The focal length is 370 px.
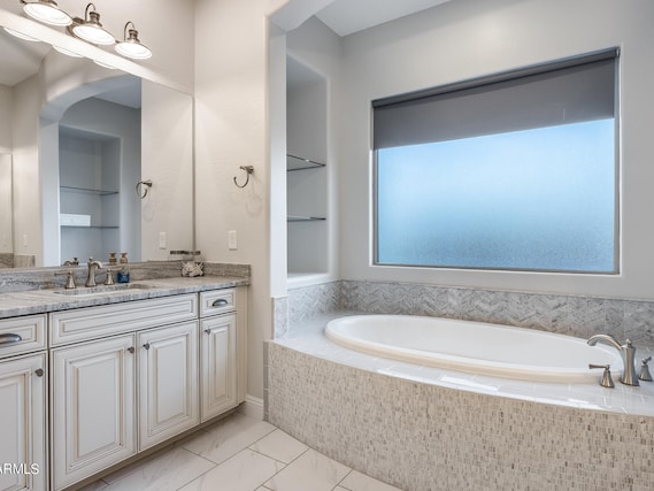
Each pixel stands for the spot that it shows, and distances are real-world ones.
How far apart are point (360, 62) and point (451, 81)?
81 cm

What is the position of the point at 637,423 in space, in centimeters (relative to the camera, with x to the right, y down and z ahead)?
(109, 63, 131)

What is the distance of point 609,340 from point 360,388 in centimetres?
116

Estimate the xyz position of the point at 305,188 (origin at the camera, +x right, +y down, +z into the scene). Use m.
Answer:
(-0.19, -0.50, 3.21)

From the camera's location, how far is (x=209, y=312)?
2.17m

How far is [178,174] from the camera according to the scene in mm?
2616

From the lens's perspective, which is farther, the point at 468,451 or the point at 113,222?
the point at 113,222

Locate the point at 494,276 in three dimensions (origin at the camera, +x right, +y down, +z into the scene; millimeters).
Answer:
(1177, 218, 2603)

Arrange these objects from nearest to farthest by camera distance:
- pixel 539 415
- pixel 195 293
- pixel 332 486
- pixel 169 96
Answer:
pixel 539 415, pixel 332 486, pixel 195 293, pixel 169 96

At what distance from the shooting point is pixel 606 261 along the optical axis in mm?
2309

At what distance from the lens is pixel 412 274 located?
2.92 metres

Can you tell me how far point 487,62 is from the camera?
102 inches

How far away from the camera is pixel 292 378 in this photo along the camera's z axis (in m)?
2.14

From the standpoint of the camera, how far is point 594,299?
2.27 meters

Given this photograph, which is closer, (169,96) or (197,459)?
(197,459)

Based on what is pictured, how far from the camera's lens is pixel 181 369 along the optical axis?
6.59ft

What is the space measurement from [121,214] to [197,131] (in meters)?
0.79

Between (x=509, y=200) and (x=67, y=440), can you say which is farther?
(x=509, y=200)

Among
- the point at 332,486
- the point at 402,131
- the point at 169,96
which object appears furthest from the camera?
the point at 402,131

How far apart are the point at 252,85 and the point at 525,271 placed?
2204 millimetres

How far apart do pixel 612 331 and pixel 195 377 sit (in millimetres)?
2455

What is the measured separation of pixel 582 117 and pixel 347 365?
2142mm

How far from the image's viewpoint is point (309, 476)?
5.81 ft
